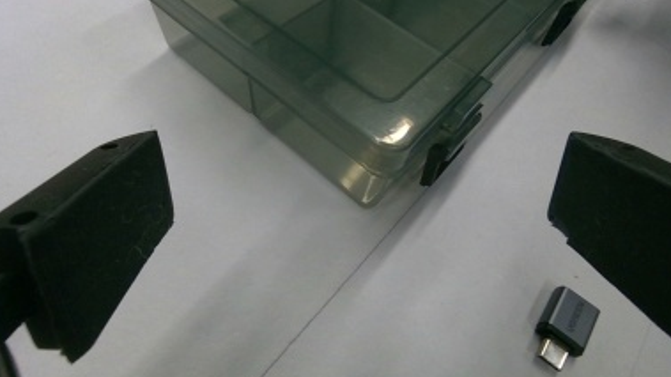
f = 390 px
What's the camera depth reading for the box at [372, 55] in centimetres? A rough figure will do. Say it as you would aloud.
thirteen centimetres
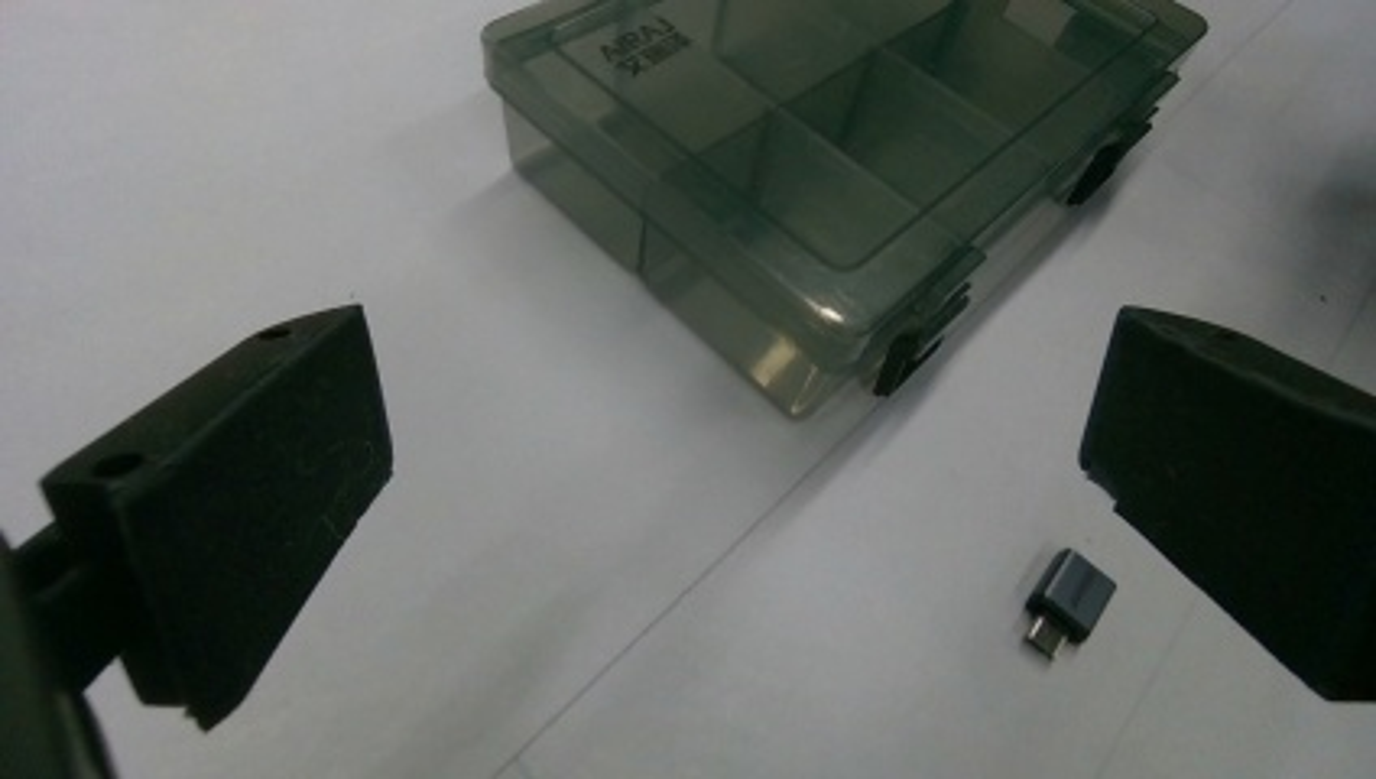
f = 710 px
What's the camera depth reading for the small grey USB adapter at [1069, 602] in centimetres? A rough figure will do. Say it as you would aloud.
seventeen centimetres
